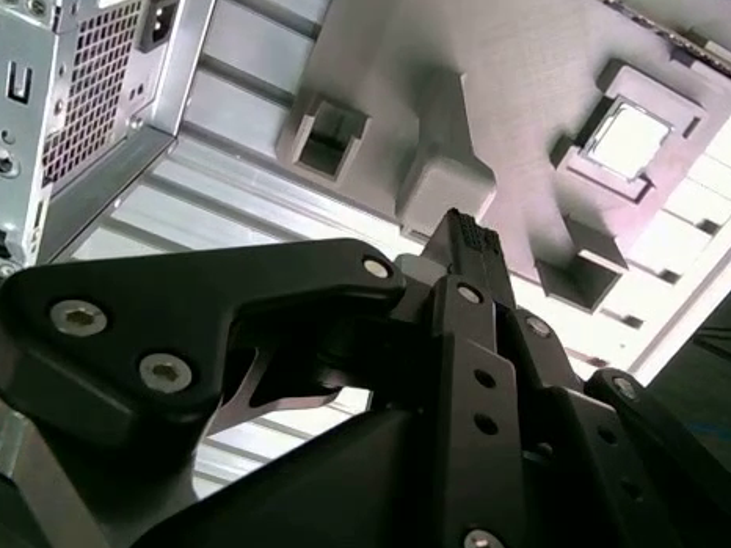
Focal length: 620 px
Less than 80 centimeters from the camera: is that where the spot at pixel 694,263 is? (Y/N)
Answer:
Y
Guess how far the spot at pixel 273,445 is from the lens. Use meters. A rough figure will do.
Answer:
0.49 meters
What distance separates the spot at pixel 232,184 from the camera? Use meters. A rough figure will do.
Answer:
0.38 meters
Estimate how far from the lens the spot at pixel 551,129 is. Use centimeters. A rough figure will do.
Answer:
34 centimeters
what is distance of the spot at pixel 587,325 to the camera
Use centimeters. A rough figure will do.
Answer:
41 centimeters
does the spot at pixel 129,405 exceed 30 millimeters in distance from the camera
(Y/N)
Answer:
Y
